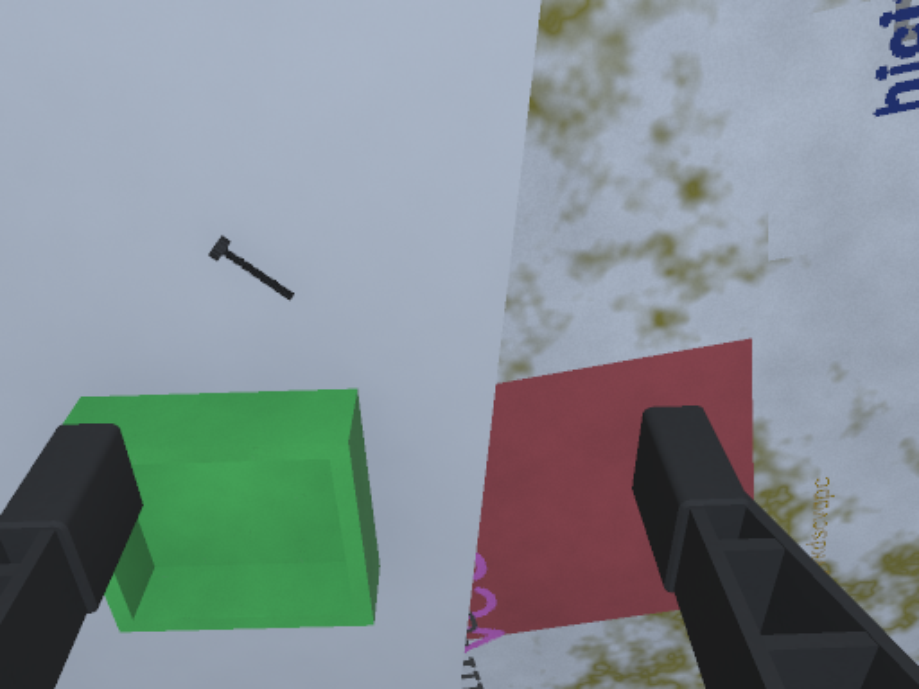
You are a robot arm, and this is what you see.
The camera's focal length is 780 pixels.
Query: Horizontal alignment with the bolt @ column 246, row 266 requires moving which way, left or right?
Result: left
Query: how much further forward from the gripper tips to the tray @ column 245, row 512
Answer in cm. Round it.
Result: roughly 13 cm
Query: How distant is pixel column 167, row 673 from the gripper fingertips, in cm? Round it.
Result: roughly 29 cm
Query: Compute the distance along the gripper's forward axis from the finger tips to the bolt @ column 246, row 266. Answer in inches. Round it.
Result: roughly 5 in
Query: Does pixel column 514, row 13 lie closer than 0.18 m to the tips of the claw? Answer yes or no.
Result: yes
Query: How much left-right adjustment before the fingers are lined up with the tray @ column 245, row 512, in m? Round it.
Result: 0.06 m left
